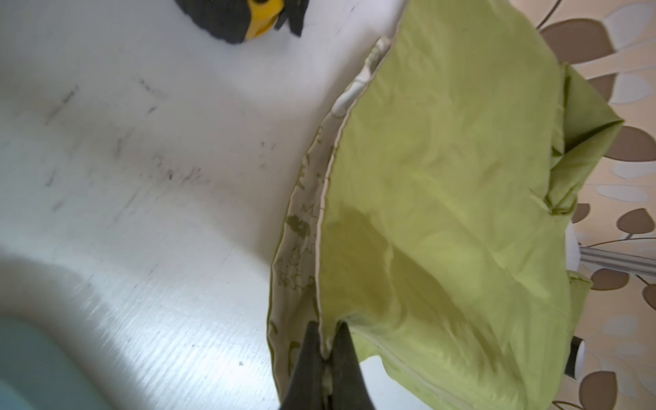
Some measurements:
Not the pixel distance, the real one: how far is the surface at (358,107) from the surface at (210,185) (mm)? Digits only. 112
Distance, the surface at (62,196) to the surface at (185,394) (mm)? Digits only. 119
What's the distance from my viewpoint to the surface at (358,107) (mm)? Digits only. 167
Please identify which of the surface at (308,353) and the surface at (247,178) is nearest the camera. surface at (308,353)
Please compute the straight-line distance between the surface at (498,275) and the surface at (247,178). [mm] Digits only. 298
